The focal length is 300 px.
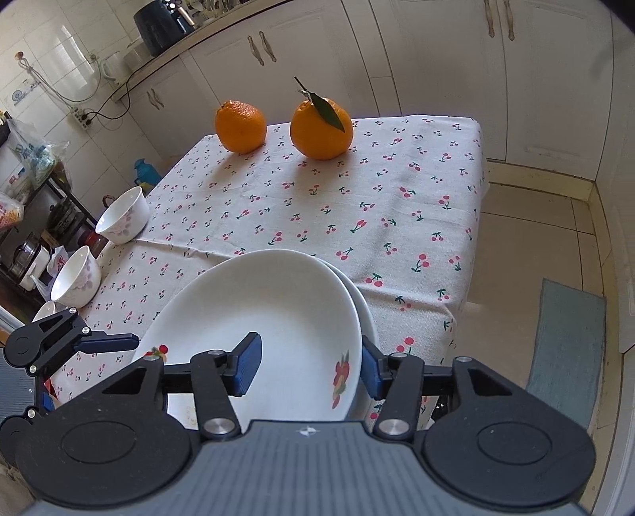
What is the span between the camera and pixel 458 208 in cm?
25.0

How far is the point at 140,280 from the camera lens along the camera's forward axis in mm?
361

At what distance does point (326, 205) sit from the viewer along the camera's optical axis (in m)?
0.313

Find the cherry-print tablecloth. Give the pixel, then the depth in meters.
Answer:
[357, 206], 0.296 meters

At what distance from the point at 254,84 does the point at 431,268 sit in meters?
1.202

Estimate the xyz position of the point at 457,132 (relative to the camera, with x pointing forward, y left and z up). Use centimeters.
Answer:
(31.6, -19.3, 18.1)

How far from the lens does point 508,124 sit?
2.349 feet

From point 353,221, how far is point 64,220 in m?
1.709

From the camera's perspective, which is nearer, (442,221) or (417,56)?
(442,221)

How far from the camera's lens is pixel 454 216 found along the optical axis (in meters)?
0.247

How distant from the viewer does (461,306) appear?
210mm

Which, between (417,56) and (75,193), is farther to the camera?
(75,193)

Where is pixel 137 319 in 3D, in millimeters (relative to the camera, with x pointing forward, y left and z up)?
(315, 208, -56)

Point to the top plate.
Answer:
(278, 330)

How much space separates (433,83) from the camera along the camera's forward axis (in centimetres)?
75.1

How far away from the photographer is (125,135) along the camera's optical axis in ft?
5.109

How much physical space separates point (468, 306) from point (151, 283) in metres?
0.759

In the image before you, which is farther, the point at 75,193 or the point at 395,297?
the point at 75,193

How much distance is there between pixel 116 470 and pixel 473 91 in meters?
1.060
